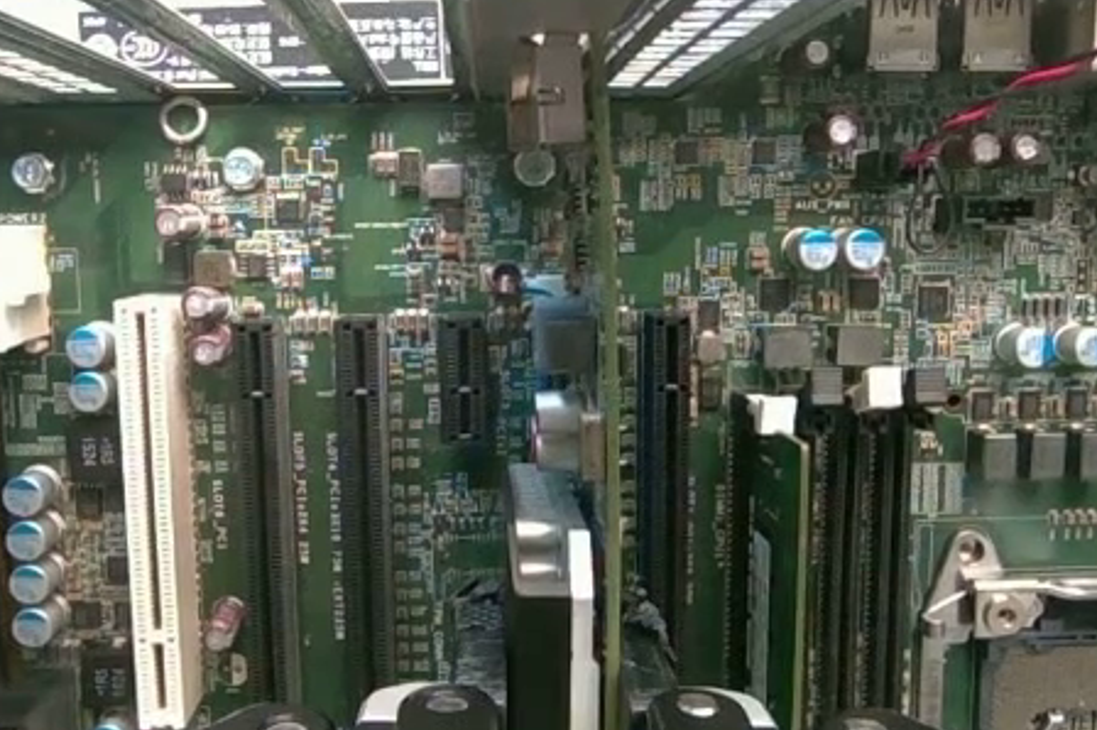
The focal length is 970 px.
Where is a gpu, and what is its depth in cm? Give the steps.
Location: (552, 684)
Opposite edges: (508, 678), (598, 678)
Apparent size = 598 - 508 = 90 px
Physical size ≈ 1.2 cm
Distance from the camera = focal length * physical size / apparent size = 970 * 1.2 / 90 = 12.9 cm
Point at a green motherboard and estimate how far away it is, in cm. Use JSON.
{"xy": [437, 246], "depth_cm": 19.7}
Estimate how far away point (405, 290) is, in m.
0.20
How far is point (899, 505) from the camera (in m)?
0.20
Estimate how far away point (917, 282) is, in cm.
20.0
